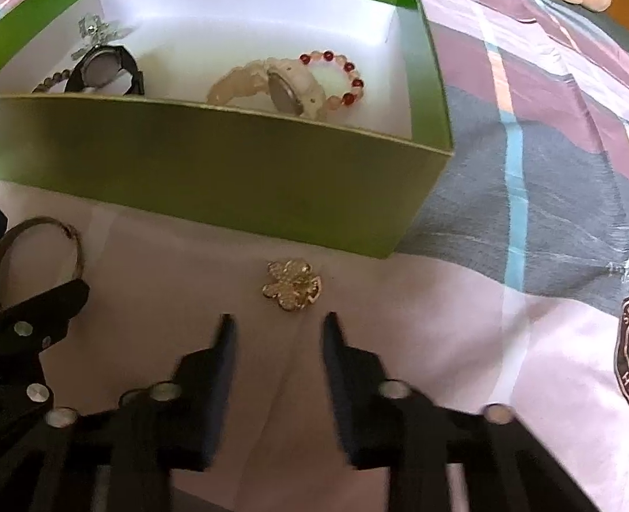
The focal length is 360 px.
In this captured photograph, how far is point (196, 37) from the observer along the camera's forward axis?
229 millimetres

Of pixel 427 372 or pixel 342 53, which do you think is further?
pixel 342 53

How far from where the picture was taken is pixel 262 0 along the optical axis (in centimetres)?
23.0

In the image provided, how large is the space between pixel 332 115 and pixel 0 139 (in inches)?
7.44

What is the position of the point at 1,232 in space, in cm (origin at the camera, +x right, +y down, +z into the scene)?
(-16.1, -0.9, 13.0)

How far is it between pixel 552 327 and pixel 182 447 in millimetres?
179

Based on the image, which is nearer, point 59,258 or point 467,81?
point 59,258

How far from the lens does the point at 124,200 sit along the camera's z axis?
6.03 inches

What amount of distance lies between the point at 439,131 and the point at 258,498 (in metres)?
0.149

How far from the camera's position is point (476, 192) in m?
0.188

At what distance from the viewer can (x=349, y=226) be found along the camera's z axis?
144 millimetres

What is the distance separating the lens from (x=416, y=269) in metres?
0.162

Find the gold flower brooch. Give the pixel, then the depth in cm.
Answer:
[292, 285], 14.8 cm

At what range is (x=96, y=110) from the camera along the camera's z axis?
99 mm

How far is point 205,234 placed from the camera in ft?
0.516

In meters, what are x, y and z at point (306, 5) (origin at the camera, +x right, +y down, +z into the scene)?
(-0.002, -0.197, 0.230)

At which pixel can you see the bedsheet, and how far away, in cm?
(545, 181), 20.3 cm

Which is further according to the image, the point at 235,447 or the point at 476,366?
the point at 476,366

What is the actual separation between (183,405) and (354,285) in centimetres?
9.8
